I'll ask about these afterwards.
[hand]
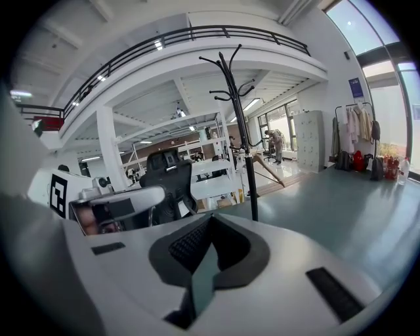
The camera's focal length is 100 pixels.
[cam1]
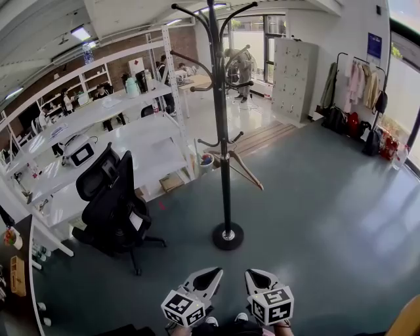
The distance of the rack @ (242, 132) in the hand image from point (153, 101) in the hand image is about 289.7 centimeters.
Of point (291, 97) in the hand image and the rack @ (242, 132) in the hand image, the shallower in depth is the rack @ (242, 132) in the hand image.
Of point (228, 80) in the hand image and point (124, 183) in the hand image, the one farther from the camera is point (124, 183) in the hand image.
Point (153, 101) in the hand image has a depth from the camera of 225.4 centimeters.
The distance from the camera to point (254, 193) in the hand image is 69.5 centimeters.
